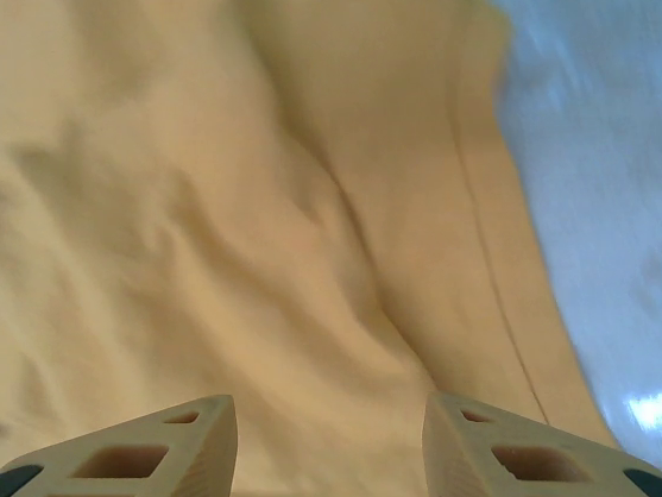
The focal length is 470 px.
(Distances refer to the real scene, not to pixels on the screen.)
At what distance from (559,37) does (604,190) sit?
47 mm

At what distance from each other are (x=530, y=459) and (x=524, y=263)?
88 mm

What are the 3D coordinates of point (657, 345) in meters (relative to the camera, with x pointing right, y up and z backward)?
(0.099, -0.029, -0.141)

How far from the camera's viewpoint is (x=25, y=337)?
22.4cm

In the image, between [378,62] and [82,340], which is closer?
[378,62]

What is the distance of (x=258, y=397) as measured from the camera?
7.40 inches

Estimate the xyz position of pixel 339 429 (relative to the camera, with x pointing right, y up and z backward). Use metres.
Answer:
(0.003, -0.069, -0.179)

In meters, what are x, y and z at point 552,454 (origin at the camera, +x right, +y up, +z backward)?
(0.033, -0.031, -0.071)

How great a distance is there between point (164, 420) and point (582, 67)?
0.469 ft

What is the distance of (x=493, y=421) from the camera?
7.8 cm

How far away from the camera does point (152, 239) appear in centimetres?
19.3

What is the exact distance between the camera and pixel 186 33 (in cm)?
17.4

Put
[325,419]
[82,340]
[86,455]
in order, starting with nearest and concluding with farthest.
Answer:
1. [86,455]
2. [325,419]
3. [82,340]

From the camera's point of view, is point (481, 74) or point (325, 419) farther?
point (325, 419)

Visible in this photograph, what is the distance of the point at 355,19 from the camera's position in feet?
0.51

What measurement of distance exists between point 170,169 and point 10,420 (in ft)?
0.54

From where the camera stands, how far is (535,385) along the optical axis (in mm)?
154

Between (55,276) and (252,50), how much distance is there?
137 millimetres

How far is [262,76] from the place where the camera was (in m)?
0.17

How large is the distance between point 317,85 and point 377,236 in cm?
5.6

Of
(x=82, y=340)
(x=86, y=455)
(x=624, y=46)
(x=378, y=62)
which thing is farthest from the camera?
(x=82, y=340)

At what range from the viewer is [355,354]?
6.76 inches

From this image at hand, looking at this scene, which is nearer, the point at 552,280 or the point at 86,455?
the point at 86,455
